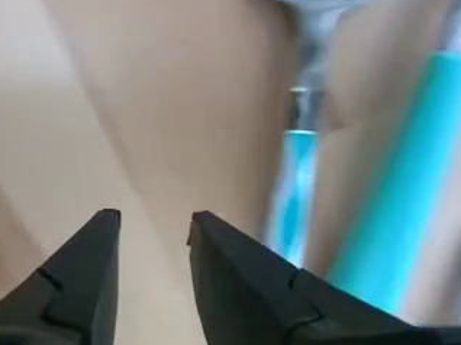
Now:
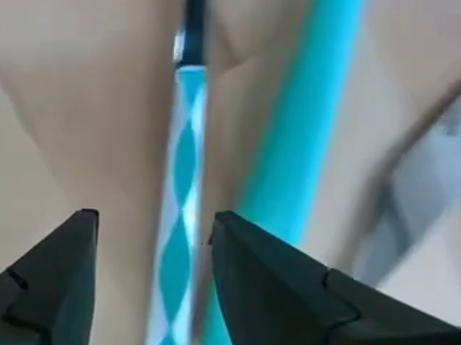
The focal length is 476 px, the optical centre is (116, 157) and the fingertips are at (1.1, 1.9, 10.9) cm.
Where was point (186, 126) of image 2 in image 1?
[292, 185]
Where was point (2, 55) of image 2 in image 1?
[105, 96]
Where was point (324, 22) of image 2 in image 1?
[435, 94]
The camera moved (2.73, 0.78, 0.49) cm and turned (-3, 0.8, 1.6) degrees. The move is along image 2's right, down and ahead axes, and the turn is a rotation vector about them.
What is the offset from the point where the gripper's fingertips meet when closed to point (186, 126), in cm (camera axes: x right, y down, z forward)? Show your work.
In image 1: (292, 185)
Lens distortion: small
With the camera's turn undone = (292, 185) rotated by (3, -0.8, -1.6) degrees = (285, 155)
Parallax in x = 285 - 186 = 99 px
Pixels from centre = 285 - 116 = 169 px
Depth = (focal length × move right - pixels from centre × move ahead) / parallax = (476 × 2.73 - 169 × 0.49) / 99 = (1299.48 - 82.81) / 99 = 1216.67 / 99 = 12.3 cm
Right of the camera = (x - centre x) × depth / focal length = (186 - 116) × 12.3 / 476 = 1.8 cm
Down from the camera = (y - centre y) × depth / focal length = (126 - 157) × 12.3 / 476 = -0.8 cm
From the fingertips = (right, down, depth) - fingertips = (1.8, -0.8, 12.3) - (1.1, 1.9, 10.9) = (0.7, -2.7, 1.4) cm
Between the fingers? no
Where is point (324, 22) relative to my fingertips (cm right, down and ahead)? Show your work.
In image 1: (435, 94)
Lens distortion: small
With the camera's turn undone = (435, 94) rotated by (3, -0.8, -1.6) degrees = (426, 60)
Parallax in x = 426 - 324 = 102 px
Pixels from centre = 426 - 116 = 310 px
Depth = (focal length × move right - pixels from centre × move ahead) / parallax = (476 × 2.73 - 310 × 0.49) / 102 = (1299.48 - 151.9) / 102 = 1147.58 / 102 = 11.3 cm
Right of the camera = (x - centre x) × depth / focal length = (324 - 116) × 11.3 / 476 = 4.9 cm
Down from the camera = (y - centre y) × depth / focal length = (22 - 157) × 11.3 / 476 = -3.2 cm
From the fingertips = (right, down, depth) - fingertips = (4.9, -3.2, 11.3) - (1.1, 1.9, 10.9) = (3.8, -5.1, 0.4) cm
Between the fingers? no
